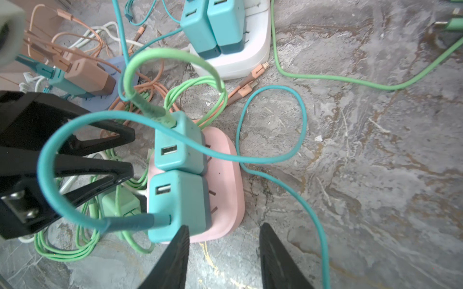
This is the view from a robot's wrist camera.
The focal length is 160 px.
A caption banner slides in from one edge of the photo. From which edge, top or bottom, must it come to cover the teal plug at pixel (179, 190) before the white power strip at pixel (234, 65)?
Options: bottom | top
bottom
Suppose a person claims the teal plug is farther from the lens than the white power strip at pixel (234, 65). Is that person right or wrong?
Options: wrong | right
wrong
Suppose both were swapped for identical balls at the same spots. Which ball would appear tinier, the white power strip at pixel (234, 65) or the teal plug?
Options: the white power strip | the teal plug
the white power strip
